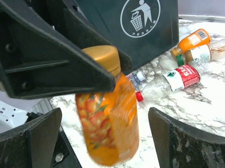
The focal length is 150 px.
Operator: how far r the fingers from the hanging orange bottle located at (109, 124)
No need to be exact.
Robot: The Euclidean distance from the gripper fingertips to the hanging orange bottle located at (109, 124) is 0.03 m.
